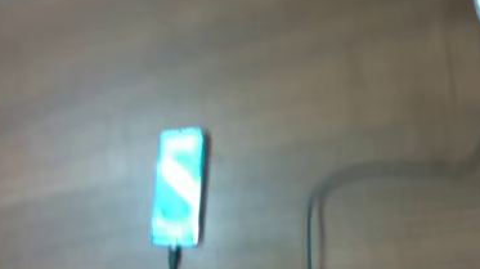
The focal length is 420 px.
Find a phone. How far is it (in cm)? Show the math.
Pixel: (176, 225)
Endpoints: (175, 247), (183, 128)
Span in pixels = √((183 - 175)² + (247 - 128)²) = 119 px
Actual span ≈ 15.3 cm
Depth = focal length × actual span / span in pixels = 420 × 15.3 / 119 = 54.0 cm
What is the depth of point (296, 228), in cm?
47.6
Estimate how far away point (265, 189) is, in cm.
49.9
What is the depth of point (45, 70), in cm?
69.2
